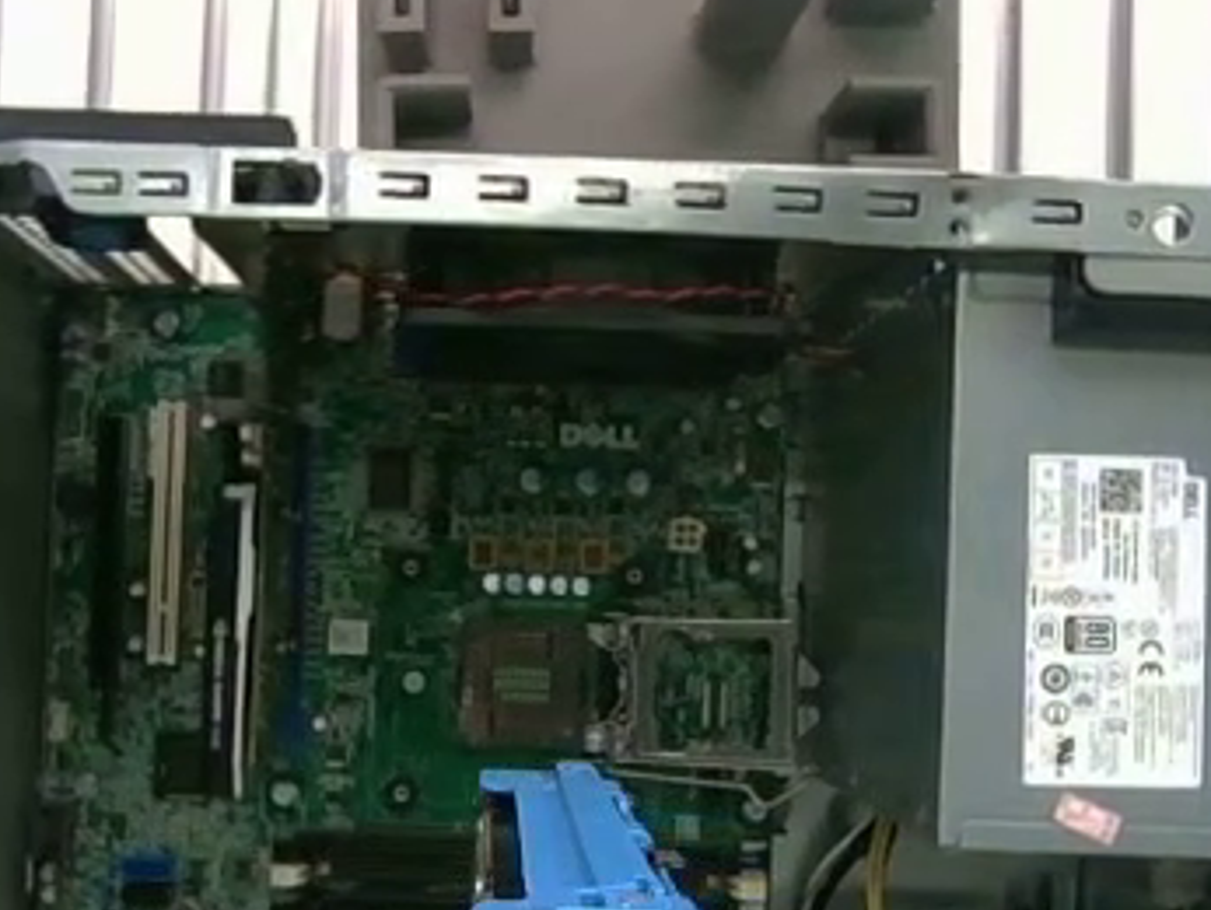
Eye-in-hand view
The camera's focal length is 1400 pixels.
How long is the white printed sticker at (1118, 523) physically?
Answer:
About 3.0 in
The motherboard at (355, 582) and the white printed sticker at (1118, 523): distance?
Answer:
About 9.4 in
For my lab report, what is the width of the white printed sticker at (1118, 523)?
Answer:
About 1.7 in
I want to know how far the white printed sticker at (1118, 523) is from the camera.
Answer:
About 12.8 in
